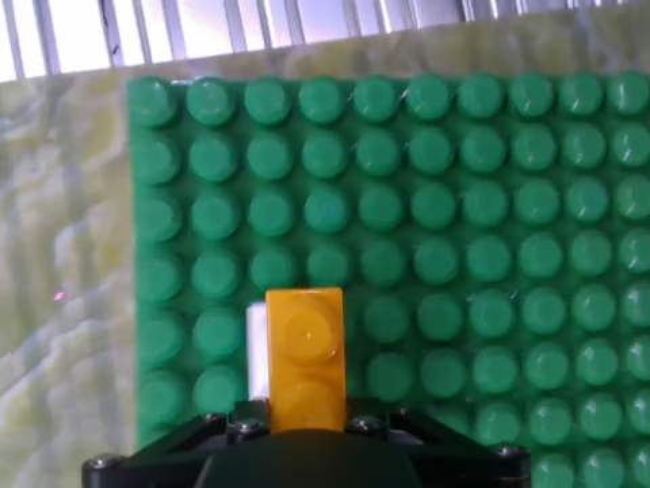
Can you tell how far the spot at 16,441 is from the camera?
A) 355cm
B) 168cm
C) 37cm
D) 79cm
C

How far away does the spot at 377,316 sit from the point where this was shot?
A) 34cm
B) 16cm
A

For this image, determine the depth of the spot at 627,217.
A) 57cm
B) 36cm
B

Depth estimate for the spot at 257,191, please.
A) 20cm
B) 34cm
B

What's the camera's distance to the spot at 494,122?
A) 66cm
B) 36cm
B

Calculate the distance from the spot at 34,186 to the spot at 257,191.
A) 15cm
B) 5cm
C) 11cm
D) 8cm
A

